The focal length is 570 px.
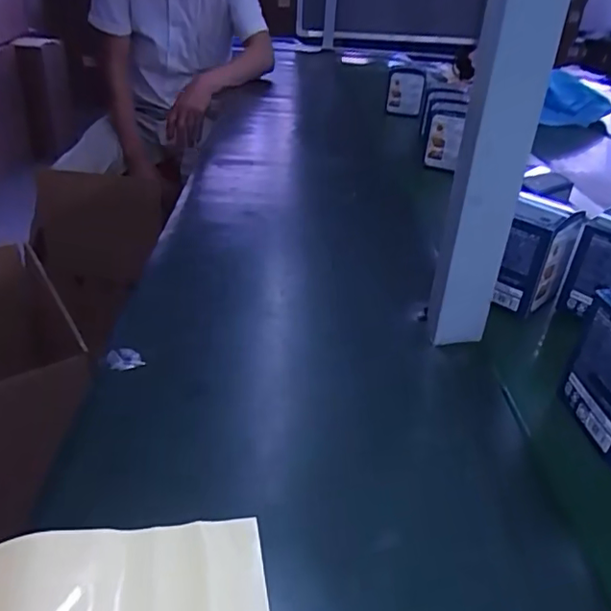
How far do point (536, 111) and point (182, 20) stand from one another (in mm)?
1643

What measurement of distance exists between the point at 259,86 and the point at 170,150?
353 millimetres

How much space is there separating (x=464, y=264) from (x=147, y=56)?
1.71m

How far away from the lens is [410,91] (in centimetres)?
132.5

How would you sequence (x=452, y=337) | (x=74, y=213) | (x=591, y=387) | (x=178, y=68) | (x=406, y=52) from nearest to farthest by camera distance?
(x=591, y=387) → (x=452, y=337) → (x=74, y=213) → (x=178, y=68) → (x=406, y=52)

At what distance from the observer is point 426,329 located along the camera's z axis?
495 millimetres

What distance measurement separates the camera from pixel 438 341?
472mm

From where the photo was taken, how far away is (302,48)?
2.25 meters

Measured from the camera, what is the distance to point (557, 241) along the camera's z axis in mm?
514

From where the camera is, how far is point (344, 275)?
0.76 metres

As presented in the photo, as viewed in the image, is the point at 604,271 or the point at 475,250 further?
the point at 604,271

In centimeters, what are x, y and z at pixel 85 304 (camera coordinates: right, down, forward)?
(-58.2, -0.4, 150.8)

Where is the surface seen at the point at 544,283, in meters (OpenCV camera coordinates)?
(0.226, -0.020, 0.535)

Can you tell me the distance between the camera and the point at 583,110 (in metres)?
1.35

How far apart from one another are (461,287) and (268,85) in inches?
54.39

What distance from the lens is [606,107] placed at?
4.473ft

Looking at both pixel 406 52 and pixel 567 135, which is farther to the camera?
pixel 406 52

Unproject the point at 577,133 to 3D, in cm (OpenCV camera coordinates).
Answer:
(67.0, -42.4, 138.8)

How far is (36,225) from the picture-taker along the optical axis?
1.40m

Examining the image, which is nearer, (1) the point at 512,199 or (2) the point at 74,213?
(1) the point at 512,199

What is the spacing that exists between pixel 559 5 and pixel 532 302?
271 millimetres

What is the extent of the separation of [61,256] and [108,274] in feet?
0.40

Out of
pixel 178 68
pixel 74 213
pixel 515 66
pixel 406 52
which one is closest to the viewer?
pixel 515 66
